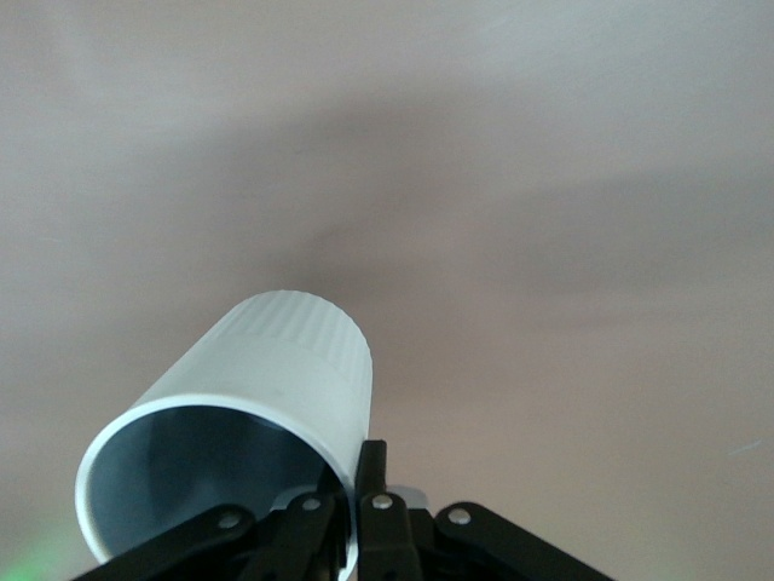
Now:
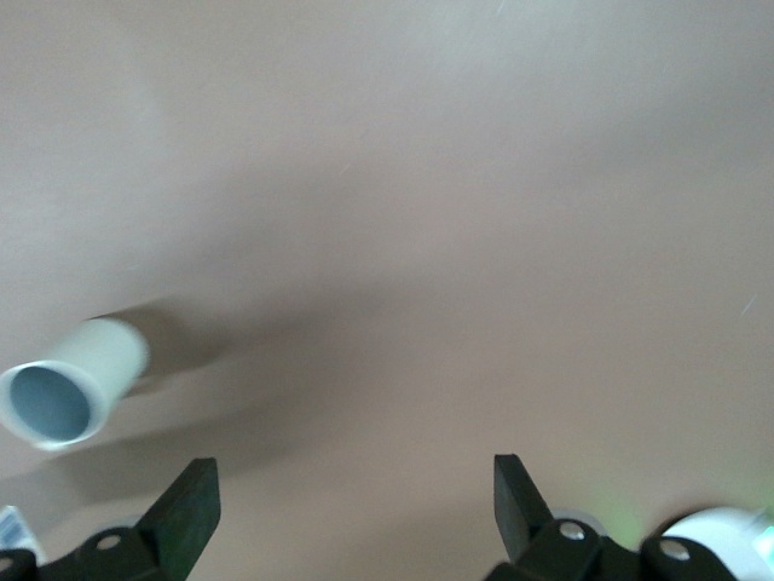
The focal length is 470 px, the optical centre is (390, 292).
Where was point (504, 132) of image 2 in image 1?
[478, 173]
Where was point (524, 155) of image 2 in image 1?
[498, 205]
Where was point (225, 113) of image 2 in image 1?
[155, 90]
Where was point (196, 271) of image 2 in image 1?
[119, 256]
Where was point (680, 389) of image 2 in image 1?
[644, 504]
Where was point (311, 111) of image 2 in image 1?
[250, 106]
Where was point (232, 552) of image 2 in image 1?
hidden
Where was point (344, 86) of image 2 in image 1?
[290, 83]
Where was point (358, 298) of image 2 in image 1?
hidden
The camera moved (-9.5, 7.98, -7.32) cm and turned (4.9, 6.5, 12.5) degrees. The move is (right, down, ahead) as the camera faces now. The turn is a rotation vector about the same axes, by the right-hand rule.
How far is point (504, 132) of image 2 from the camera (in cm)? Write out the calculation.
Same point in image 1: (478, 173)
Lens distortion: small
Corrected for the turn = (478, 173) rotated by (-4.9, -6.5, -12.5) degrees = (400, 206)
Parallax in x = 400 − 504 = -104 px
Pixels from centre = 400 − 390 = 10 px
Depth = (focal length × move right − pixels from centre × move ahead) / parallax = (470 × (-9.5) − 10 × (-7.32)) / (-104) = (-4465 − (-73.2)) / (-104) = -4391.8 / (-104) = 42.2 cm
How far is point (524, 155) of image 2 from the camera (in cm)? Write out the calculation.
Same point in image 1: (498, 205)
Lens distortion: small
Corrected for the turn = (498, 205) rotated by (-4.9, -6.5, -12.5) degrees = (426, 232)
Parallax in x = 426 − 524 = -98 px
Pixels from centre = 426 − 390 = 36 px
Depth = (focal length × move right − pixels from centre × move ahead) / parallax = (470 × (-9.5) − 36 × (-7.32)) / (-98) = (-4465 − (-263.52)) / (-98) = -4201.48 / (-98) = 42.9 cm
